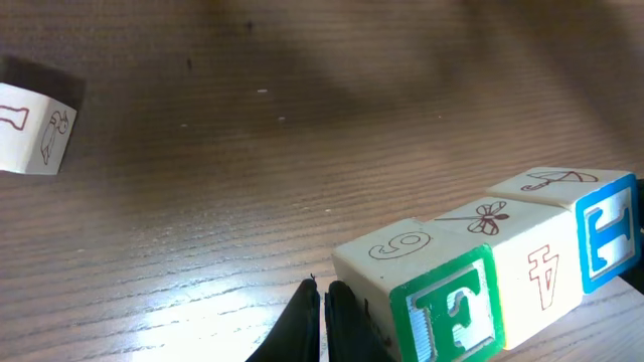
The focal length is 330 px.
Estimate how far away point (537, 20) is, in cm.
24.7
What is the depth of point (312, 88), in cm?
18.6
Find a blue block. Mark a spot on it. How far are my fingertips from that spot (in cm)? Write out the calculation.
Where the fingertips would meet: pixel (321, 297), depth ≈ 9.5 cm
Blue block: pixel (609, 239), depth ≈ 9.4 cm
Ahead = object depth - fingertip depth = 9.4 - 9.5 = -0.1 cm
Right of the fingertips ≈ 8.4 cm
Down from the fingertips ≈ -1.7 cm
Total distance = √(ahead² + right² + down²) = √((-0.1)² + 8.4² + (-1.7)²) = 8.6 cm
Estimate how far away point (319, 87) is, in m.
0.19
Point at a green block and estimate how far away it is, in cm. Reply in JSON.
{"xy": [446, 303], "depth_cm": 7.3}
